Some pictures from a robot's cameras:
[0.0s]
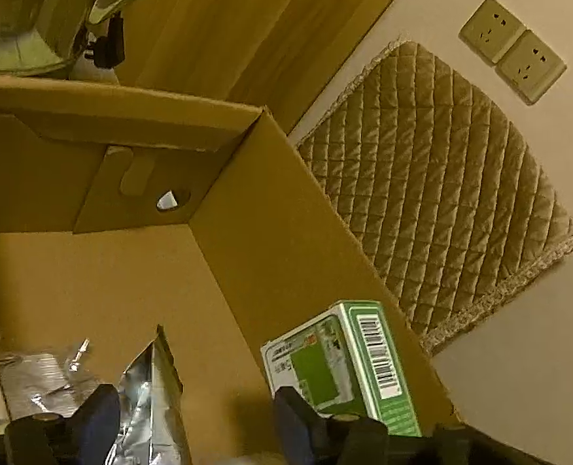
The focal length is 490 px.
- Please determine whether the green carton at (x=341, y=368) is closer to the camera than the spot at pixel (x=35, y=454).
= no
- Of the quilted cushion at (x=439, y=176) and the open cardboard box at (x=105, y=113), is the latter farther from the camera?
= no
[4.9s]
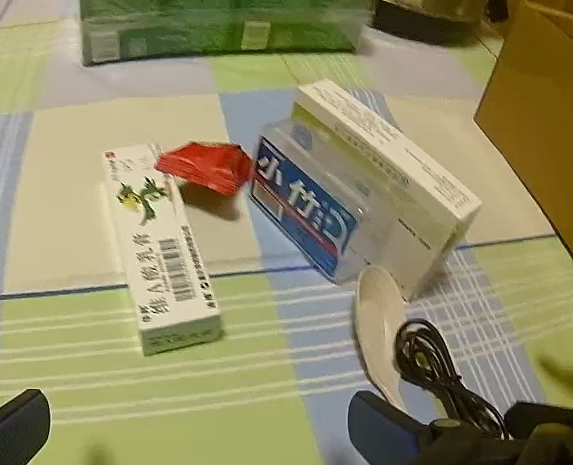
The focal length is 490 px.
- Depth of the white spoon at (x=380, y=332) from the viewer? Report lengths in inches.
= 10.0
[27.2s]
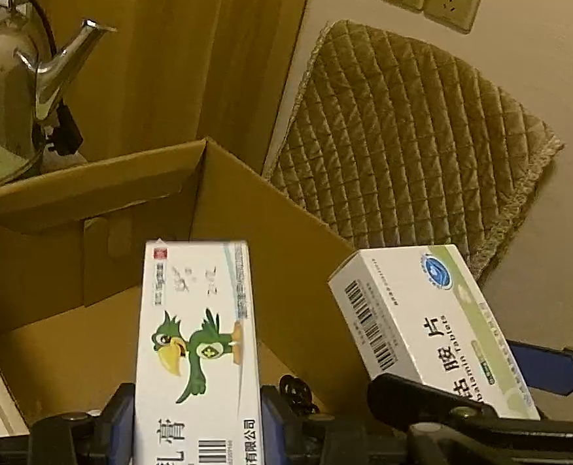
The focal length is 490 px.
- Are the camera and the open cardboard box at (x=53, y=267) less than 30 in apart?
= yes
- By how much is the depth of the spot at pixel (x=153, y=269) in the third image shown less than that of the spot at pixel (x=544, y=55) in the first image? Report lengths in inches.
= 17.8
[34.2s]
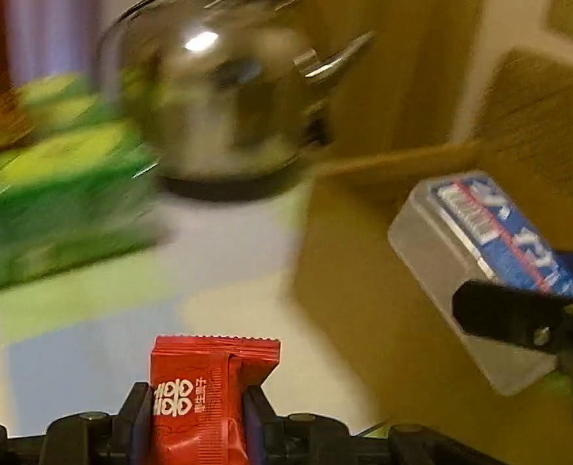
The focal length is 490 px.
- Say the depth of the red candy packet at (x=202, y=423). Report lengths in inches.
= 5.1
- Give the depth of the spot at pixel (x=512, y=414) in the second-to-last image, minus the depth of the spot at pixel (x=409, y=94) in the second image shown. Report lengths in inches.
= -9.9
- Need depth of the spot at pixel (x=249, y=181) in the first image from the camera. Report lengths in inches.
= 14.0
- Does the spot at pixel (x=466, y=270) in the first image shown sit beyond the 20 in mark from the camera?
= yes
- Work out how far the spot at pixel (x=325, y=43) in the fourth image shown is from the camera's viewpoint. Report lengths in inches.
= 27.1
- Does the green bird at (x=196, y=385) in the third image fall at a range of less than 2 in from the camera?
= no
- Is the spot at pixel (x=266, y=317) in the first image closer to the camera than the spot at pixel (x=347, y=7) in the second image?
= yes
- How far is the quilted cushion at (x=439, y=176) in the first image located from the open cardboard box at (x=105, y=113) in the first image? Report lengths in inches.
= 21.1
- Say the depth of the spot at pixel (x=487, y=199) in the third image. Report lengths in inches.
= 24.7
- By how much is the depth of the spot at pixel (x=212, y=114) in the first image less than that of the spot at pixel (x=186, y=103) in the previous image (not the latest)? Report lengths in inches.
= 17.5
